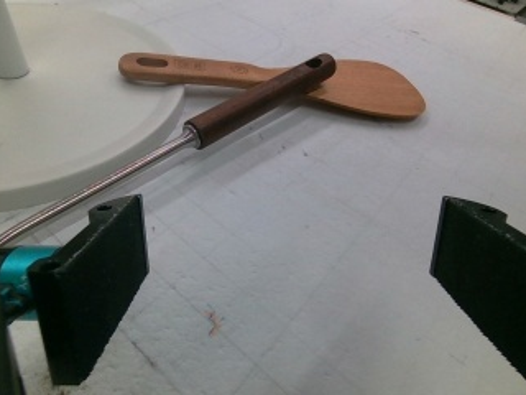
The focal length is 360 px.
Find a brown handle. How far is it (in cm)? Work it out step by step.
Location: (240, 109)
Edges: (255, 85), (269, 110)
Size in pixels = sqrt((269 - 255)^2 + (110 - 85)^2) = 29 px
Actual size ≈ 1.7 cm
Depth = focal length * actual size / size in pixels = 360 * 1.7 / 29 = 21.1 cm
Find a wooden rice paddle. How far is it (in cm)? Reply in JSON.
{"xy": [367, 88], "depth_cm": 27.0}
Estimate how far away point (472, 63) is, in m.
0.36
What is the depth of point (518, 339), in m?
0.07
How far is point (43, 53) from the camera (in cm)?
23.6
